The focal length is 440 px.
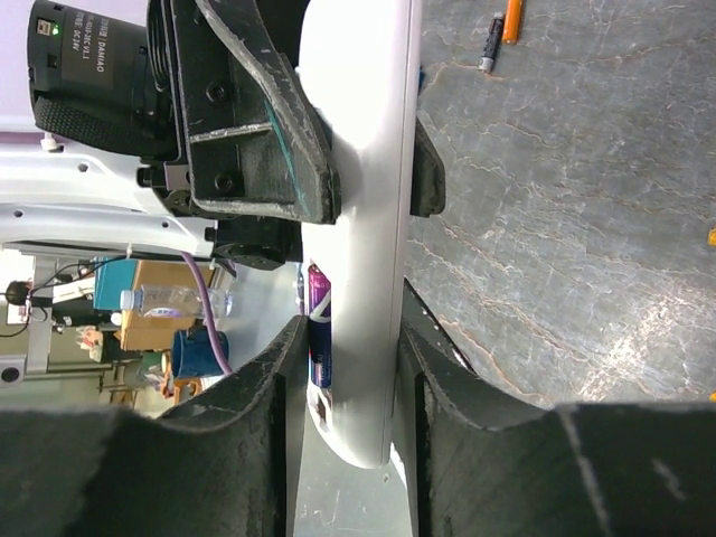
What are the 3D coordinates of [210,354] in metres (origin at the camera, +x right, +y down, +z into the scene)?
(-0.257, 0.150, 0.772)

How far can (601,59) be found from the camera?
0.878 ft

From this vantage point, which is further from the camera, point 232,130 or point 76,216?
point 76,216

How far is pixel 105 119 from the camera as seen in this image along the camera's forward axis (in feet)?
0.690

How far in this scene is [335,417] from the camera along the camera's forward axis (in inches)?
5.40

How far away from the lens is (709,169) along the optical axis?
0.217 m

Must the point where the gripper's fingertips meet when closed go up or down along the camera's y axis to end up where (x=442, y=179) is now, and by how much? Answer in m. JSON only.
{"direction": "up", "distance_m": 0.040}

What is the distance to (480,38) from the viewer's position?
0.353 m

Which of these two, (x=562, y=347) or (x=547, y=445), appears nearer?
(x=547, y=445)

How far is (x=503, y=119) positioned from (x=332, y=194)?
0.280 metres

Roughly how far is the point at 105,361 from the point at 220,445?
549.0cm

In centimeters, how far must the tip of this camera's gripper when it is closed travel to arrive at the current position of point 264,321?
55.2

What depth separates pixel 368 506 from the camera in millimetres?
419

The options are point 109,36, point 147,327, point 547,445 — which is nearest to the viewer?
point 547,445

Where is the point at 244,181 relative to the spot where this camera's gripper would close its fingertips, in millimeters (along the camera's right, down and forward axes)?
(-36, -48, 2)

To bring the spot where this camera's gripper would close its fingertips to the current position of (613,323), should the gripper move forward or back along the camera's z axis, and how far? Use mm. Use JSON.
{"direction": "forward", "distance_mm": 100}

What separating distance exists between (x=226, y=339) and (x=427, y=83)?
1.978ft

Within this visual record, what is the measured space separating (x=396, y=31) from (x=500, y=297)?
0.256 m

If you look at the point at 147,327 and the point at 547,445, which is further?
the point at 147,327

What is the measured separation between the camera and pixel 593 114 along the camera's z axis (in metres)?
0.269

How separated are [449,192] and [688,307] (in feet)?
0.636

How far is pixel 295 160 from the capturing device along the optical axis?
0.327 feet

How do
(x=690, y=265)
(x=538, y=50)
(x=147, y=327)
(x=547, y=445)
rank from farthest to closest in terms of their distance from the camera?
(x=147, y=327) → (x=538, y=50) → (x=690, y=265) → (x=547, y=445)

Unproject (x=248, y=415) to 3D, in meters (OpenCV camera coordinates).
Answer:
(-0.019, 0.026, 0.077)

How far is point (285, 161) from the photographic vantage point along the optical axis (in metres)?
0.108

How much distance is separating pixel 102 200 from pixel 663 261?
349 millimetres

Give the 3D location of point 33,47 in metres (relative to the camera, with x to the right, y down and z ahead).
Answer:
(-0.140, -0.096, 0.187)
